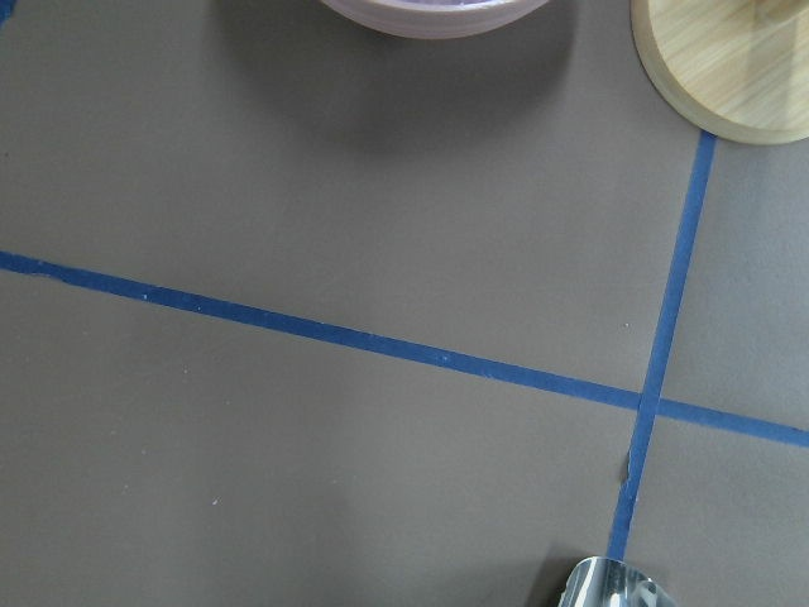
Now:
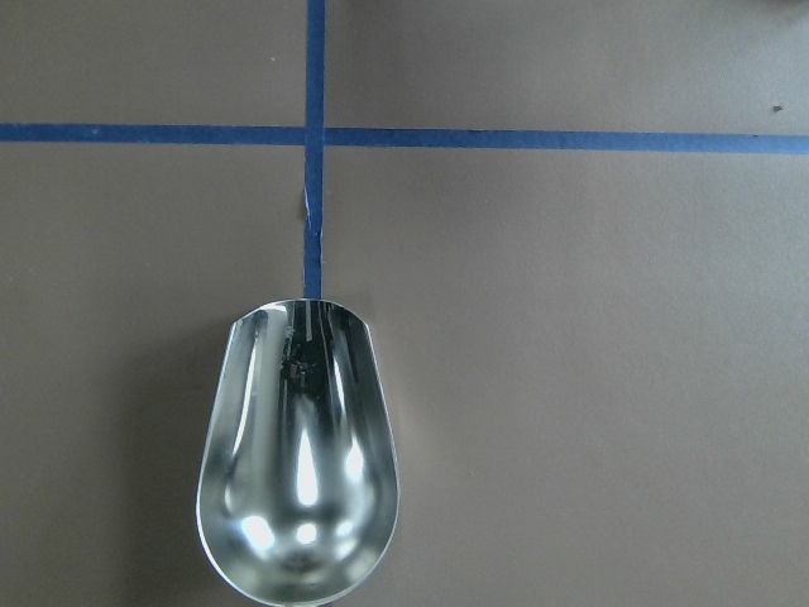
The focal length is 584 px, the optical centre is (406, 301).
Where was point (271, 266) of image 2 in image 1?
[582, 519]
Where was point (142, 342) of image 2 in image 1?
[445, 568]
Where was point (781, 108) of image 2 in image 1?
out of view
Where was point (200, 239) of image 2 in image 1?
[521, 480]
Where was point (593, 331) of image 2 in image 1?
out of view
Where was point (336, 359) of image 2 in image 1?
out of view
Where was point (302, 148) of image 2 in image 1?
[635, 413]
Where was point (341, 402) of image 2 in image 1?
out of view
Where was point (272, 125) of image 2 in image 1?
[612, 386]
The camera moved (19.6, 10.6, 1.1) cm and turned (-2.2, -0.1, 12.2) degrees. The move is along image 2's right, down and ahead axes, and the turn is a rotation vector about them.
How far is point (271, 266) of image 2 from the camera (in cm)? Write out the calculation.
In image 1: (582, 519)
Lens distortion: small
With the camera's turn undone = (582, 519) rotated by (2.2, 0.1, -12.2) degrees = (620, 453)
Disparity in x = 620 - 271 = 349 px
Pixels from centre = 620 - 406 = 214 px
Depth = (focal length * move right - pixels from centre * move ahead) / disparity = (584 * 19.6 - 214 * 1.1) / 349 = (11446.4 - 235.4) / 349 = 11211 / 349 = 32.1 cm
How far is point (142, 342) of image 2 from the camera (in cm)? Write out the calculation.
In image 1: (445, 568)
Lens distortion: small
With the camera's turn undone = (445, 568) rotated by (2.2, 0.1, -12.2) degrees = (498, 528)
Disparity in x = 498 - 142 = 356 px
Pixels from centre = 498 - 406 = 92 px
Depth = (focal length * move right - pixels from centre * move ahead) / disparity = (584 * 19.6 - 92 * 1.1) / 356 = (11446.4 - 101.2) / 356 = 11345.2 / 356 = 31.9 cm
